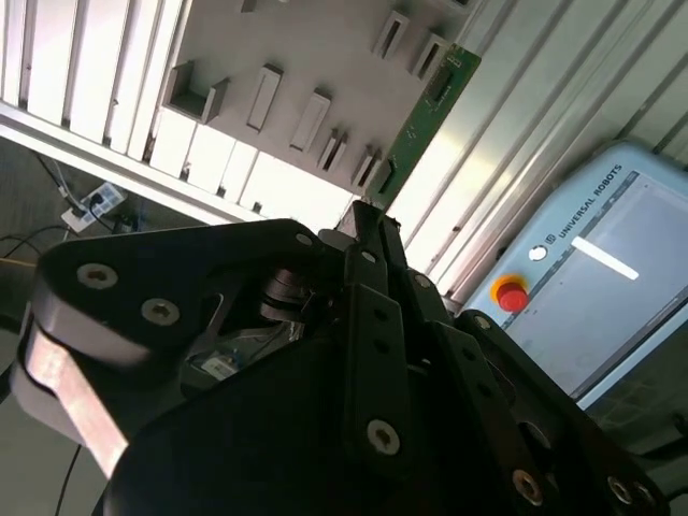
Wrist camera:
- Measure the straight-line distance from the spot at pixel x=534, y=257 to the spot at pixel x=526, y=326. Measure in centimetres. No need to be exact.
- approximately 9 centimeters
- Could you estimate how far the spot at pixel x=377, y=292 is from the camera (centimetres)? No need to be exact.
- approximately 10 centimeters
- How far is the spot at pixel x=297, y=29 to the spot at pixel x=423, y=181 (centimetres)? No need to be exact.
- approximately 18 centimeters
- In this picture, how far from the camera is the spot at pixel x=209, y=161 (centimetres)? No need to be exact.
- approximately 43 centimeters
